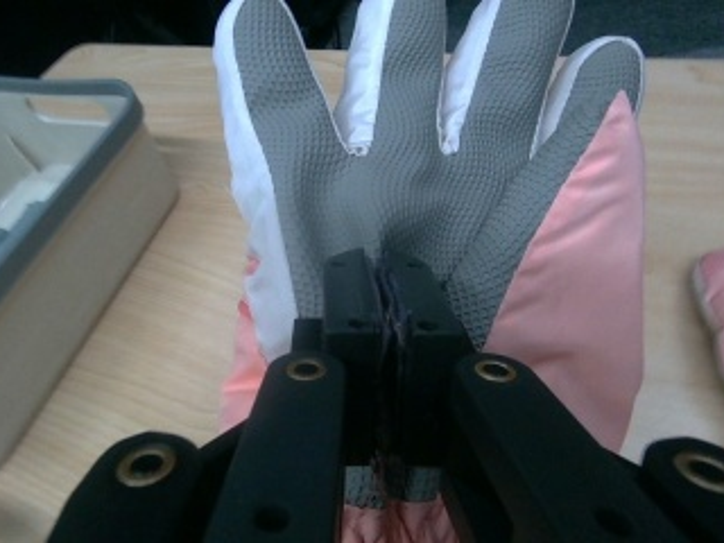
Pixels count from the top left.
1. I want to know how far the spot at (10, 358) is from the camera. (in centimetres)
25.5 cm
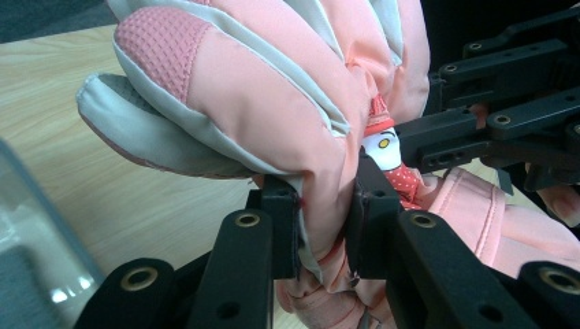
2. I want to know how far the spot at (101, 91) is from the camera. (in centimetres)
7.7 cm
